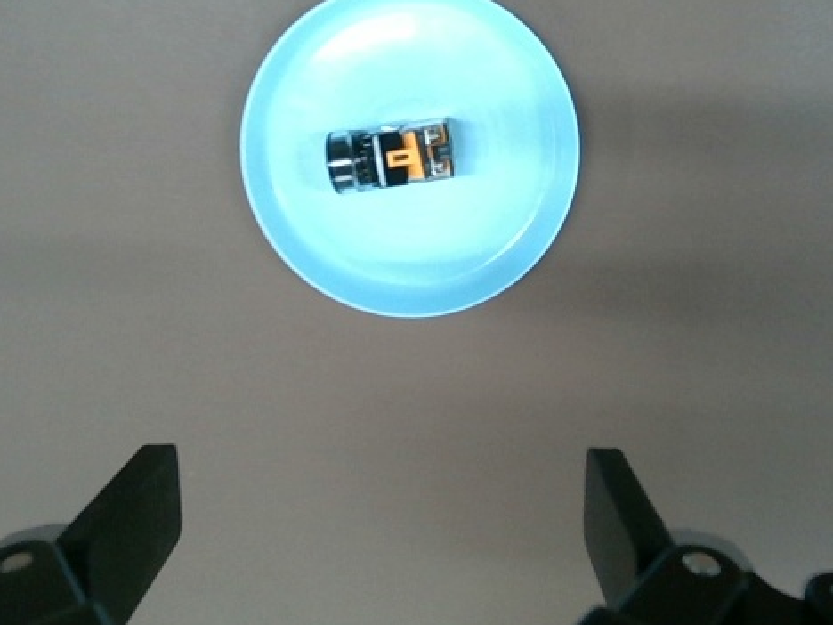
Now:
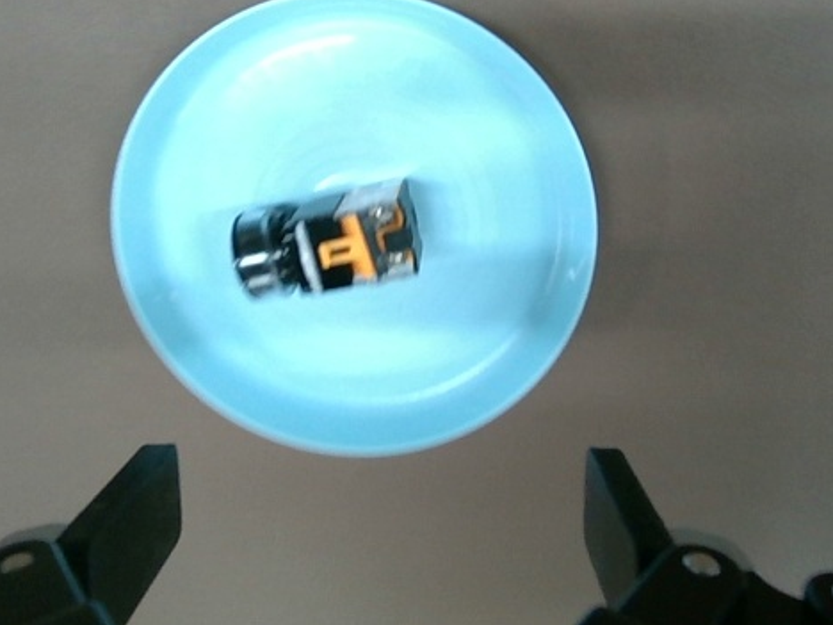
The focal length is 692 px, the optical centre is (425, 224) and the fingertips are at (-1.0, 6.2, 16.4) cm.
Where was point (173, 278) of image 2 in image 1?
[278, 181]
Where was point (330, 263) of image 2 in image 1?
[394, 165]
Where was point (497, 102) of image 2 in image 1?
[515, 66]
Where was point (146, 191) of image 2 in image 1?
[264, 115]
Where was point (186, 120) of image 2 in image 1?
[295, 67]
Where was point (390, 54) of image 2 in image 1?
[444, 29]
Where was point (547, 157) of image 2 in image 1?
[547, 105]
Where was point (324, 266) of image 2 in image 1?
[390, 166]
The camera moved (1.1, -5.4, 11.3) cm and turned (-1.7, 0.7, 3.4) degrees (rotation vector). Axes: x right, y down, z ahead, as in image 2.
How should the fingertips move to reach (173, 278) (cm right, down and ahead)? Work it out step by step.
Same point in image 1: (278, 181)
Lens distortion: small
Without the rotation = (278, 181) rotated by (1.7, -0.7, -3.4) degrees = (266, 169)
Parallax in y = 169 - 278 = -109 px
Pixels from centre = 169 - 224 = -55 px
Depth = (focal length * move down - pixels from centre * move ahead) / parallax = (692 * (-5.4) - (-55) * 11.3) / (-109) = (-3736.8 - (-621.5)) / (-109) = -3115.3 / (-109) = 28.6 cm
Right of the camera = (x - centre x) * depth / focal length = (173 - 425) * 28.6 / 692 = -10.4 cm
Down from the camera = (y - centre y) * depth / focal length = (278 - 224) * 28.6 / 692 = 2.2 cm
From the fingertips = (right, down, depth) - fingertips = (-10.4, 2.2, 28.6) - (-1.0, 6.2, 16.4) = (-9.4, -4.0, 12.2) cm
Is that point where the fingertips would close? no
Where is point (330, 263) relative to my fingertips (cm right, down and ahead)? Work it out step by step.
Same point in image 1: (394, 165)
Lens distortion: small
Without the rotation = (394, 165) rotated by (1.7, -0.7, -3.4) degrees = (381, 146)
Parallax in y = 146 - 263 = -117 px
Pixels from centre = 146 - 224 = -78 px
Depth = (focal length * move down - pixels from centre * move ahead) / parallax = (692 * (-5.4) - (-78) * 11.3) / (-117) = (-3736.8 - (-881.4)) / (-117) = -2855.4 / (-117) = 24.4 cm
Right of the camera = (x - centre x) * depth / focal length = (330 - 425) * 24.4 / 692 = -3.3 cm
Down from the camera = (y - centre y) * depth / focal length = (263 - 224) * 24.4 / 692 = 1.4 cm
From the fingertips = (right, down, depth) - fingertips = (-3.3, 1.4, 24.4) - (-1.0, 6.2, 16.4) = (-2.3, -4.8, 8.0) cm
Is that point where the fingertips would close? no
